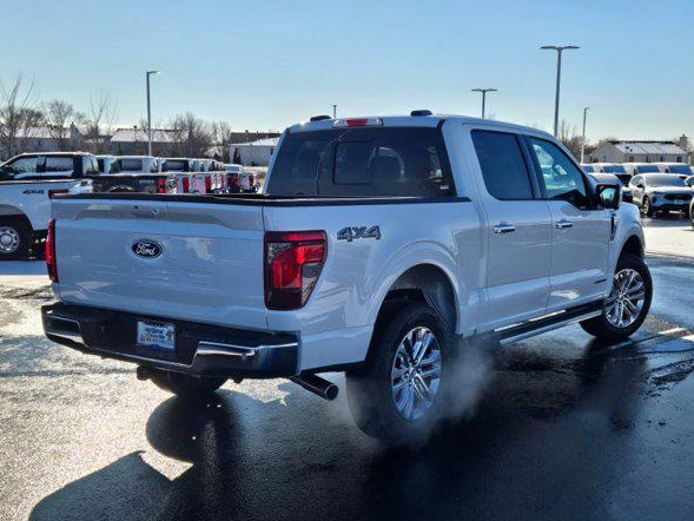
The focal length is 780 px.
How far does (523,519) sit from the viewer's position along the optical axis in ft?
12.4

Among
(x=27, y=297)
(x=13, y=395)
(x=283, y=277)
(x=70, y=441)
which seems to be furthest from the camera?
(x=27, y=297)

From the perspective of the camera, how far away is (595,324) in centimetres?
763

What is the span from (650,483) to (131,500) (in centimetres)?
277

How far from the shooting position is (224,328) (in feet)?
13.6

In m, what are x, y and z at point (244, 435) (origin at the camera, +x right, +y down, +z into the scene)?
(-0.65, 1.12, 4.97)

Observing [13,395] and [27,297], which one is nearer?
[13,395]

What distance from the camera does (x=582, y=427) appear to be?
5.17m

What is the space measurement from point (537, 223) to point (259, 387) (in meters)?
2.48

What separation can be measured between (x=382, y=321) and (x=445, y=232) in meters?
0.73

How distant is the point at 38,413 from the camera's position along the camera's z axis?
17.5 feet

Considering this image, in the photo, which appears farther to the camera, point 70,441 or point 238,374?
point 70,441

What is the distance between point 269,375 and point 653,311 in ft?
22.1

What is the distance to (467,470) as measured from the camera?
4.40 m

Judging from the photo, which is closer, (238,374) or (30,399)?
(238,374)

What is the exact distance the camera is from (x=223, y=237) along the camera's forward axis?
4029 mm

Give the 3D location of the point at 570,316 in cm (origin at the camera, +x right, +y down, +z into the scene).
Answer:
(187, 47, 653)

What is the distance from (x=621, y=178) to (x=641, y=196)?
3177 mm

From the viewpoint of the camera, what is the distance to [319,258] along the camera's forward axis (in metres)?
4.04

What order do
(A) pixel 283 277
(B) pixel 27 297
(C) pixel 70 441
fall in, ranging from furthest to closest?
(B) pixel 27 297
(C) pixel 70 441
(A) pixel 283 277

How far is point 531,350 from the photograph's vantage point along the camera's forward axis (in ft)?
24.3

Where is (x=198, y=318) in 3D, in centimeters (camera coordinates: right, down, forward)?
(-80, 31, 419)

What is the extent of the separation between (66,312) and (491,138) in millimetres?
3262
